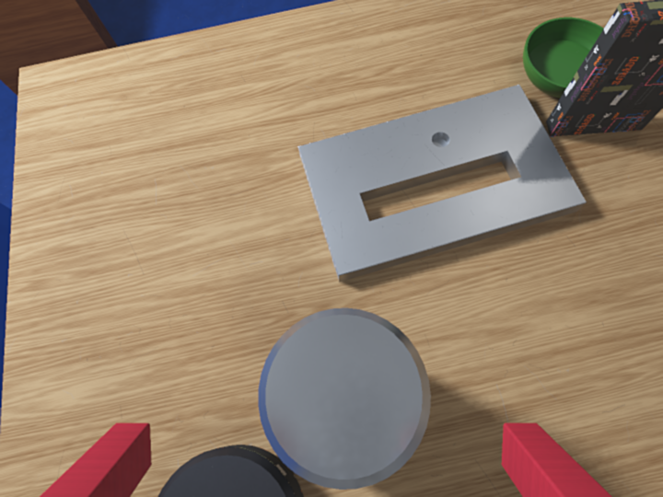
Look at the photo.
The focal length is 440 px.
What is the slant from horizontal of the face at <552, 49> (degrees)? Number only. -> 0
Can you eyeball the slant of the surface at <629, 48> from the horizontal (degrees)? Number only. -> 90
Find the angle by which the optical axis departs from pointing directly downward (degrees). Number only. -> 21
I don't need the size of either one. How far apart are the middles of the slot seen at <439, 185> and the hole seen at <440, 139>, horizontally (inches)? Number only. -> 1.6
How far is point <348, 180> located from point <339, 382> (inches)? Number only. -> 7.0
